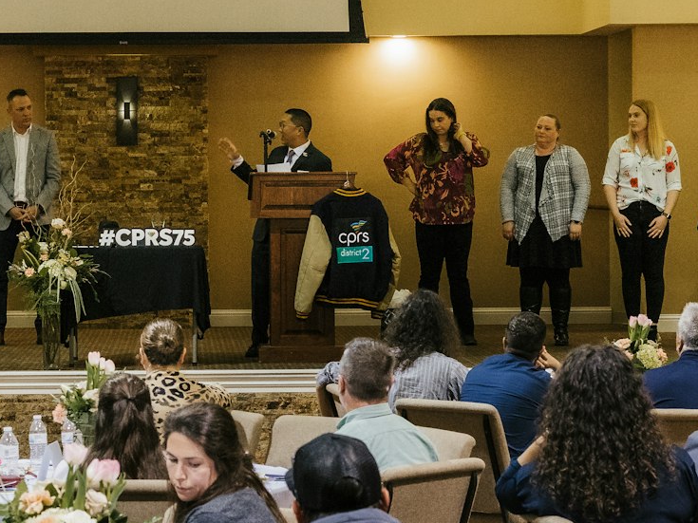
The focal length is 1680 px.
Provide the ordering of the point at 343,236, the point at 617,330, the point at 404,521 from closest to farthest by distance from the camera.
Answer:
the point at 404,521 → the point at 343,236 → the point at 617,330

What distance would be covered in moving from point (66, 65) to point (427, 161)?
3.38 meters

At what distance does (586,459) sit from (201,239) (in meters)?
8.87

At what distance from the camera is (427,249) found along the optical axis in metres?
11.6

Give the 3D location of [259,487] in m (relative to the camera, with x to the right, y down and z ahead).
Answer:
(-0.21, 0.53, 3.96)

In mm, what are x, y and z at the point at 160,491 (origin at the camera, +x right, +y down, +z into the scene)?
(-547, 667, 4886)

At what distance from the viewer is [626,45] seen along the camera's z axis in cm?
1324

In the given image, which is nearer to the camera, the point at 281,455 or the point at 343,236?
the point at 281,455

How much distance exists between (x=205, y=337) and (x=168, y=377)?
6.69 metres

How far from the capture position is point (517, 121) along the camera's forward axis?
13.8m

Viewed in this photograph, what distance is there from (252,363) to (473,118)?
13.7 ft

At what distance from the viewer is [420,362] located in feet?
23.5

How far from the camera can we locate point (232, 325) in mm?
13543

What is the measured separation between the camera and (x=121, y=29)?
12.6 meters

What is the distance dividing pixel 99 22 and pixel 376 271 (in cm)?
362

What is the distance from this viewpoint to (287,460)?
6339mm

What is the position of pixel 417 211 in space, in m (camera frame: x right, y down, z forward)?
(0.46, -0.35, 11.53)

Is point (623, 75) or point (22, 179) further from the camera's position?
point (623, 75)

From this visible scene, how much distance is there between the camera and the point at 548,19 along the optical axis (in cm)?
1331

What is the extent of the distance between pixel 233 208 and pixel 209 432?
9.74 meters

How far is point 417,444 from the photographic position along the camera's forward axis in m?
5.71

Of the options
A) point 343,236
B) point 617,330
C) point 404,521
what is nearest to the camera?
point 404,521
